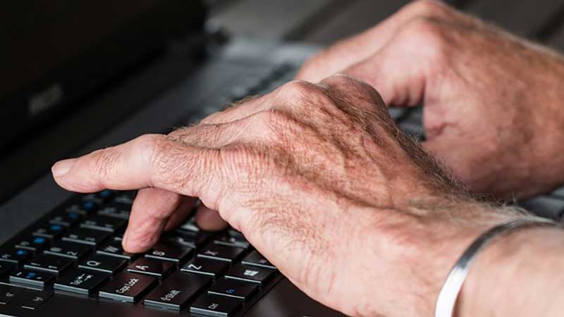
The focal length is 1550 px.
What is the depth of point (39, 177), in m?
0.693
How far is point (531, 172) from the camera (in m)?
0.710
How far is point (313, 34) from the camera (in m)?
0.899
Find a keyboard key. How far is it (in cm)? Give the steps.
Position in the image: (176, 291)
Edge pixels: (144, 304), (209, 277)
Size in pixels = sqrt((209 - 144)**2 + (304 - 277)**2) = 70 px
Real size ~ 2.7 cm
Depth = focal length * real size / size in pixels = 1550 * 2.7 / 70 = 59.8 cm
